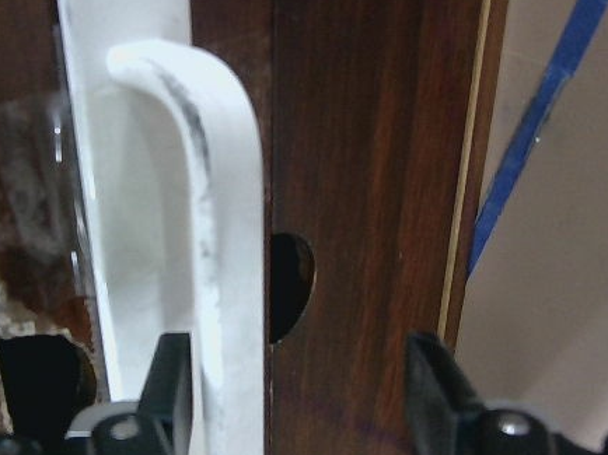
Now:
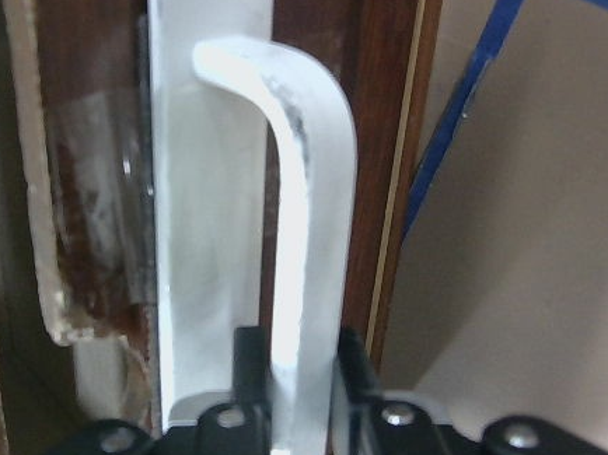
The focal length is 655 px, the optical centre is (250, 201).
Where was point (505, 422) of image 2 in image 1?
on the gripper
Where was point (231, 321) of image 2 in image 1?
moved
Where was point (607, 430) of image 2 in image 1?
out of view
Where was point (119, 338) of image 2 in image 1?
moved
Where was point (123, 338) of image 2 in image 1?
moved
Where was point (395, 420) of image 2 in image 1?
on the gripper
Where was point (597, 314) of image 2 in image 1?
out of view
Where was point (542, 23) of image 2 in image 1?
out of view
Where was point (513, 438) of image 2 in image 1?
on the gripper
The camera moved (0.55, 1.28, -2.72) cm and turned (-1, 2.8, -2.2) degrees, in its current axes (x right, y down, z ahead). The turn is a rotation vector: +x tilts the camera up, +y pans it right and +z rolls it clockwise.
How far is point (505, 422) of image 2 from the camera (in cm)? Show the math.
Same point in image 1: it moves with the camera, so can't triangulate
Depth by eye ≈ 10.8 cm
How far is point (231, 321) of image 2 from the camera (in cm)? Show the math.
Same point in image 1: it moved, so can't triangulate
Depth by eye ≈ 15.8 cm
